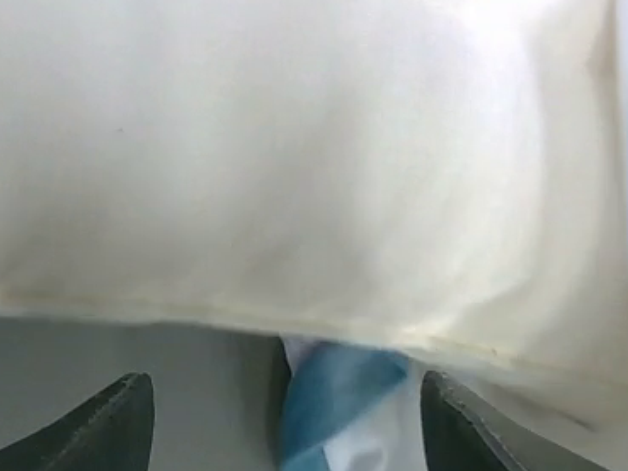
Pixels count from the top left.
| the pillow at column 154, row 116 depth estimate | 5.4 in |
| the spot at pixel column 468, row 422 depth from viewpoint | 4.3 in |
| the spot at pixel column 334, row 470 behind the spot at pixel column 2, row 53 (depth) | 4.5 in |
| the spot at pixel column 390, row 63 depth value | 6.2 in |
